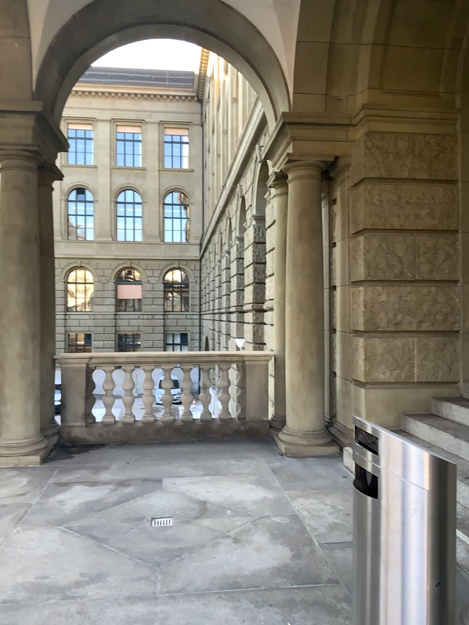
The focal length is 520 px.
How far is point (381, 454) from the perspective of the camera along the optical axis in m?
1.83

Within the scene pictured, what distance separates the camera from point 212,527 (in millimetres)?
3484

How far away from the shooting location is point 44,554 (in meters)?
3.10

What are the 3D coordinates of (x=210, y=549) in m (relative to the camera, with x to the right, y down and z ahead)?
(-0.14, 1.49, 3.17)

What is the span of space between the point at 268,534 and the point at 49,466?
250 centimetres

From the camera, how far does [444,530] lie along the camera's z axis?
1.80 m

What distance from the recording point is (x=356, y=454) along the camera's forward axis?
414 cm

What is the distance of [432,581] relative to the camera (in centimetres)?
183

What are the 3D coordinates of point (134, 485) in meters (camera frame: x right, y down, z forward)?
(-0.83, 1.50, 4.33)

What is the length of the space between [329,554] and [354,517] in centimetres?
57

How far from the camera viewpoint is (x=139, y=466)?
4.92 metres

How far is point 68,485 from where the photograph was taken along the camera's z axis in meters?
4.33

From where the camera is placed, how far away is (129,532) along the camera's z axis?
341cm

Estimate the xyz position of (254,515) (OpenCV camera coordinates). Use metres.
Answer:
(0.15, 1.49, 3.69)
